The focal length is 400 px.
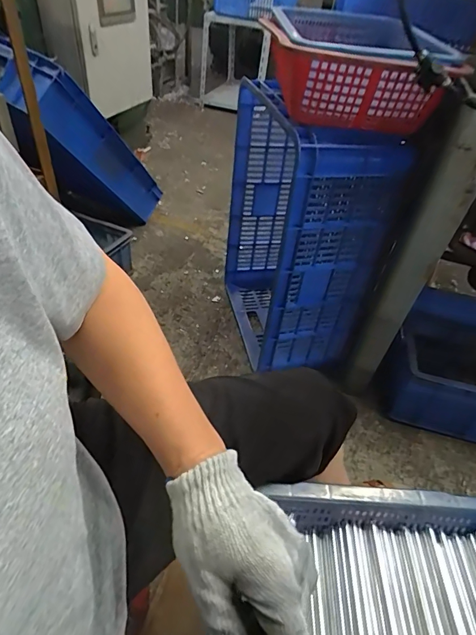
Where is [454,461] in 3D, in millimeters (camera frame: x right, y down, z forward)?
(498, 330, 916)

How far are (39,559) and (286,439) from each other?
24.3cm

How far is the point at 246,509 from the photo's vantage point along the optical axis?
0.259 meters

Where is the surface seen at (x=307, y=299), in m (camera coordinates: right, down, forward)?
(0.156, -0.041, 0.889)

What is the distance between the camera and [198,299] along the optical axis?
1.281 meters

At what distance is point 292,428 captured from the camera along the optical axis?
40.0cm

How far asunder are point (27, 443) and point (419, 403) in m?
0.905

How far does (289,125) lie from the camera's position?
665mm

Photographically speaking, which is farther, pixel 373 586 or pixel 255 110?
pixel 255 110

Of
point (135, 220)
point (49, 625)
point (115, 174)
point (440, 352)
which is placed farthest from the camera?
point (135, 220)

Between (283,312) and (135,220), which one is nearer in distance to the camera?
(283,312)

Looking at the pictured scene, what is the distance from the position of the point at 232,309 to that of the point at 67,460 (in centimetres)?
102.4

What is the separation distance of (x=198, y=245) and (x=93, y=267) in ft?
4.050

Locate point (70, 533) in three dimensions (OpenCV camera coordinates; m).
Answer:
(-0.096, 0.124, 0.229)

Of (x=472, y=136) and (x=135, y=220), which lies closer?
(x=472, y=136)

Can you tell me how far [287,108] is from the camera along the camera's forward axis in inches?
26.91

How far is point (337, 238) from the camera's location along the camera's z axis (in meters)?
0.786

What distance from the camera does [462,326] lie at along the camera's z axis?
3.740 feet

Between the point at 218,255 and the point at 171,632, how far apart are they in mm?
1124

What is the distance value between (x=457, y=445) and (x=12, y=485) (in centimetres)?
100.9

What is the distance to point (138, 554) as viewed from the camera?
1.176 feet

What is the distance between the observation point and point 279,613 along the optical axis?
0.732ft

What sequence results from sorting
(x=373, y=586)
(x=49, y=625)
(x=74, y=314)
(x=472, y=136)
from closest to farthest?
1. (x=49, y=625)
2. (x=74, y=314)
3. (x=373, y=586)
4. (x=472, y=136)
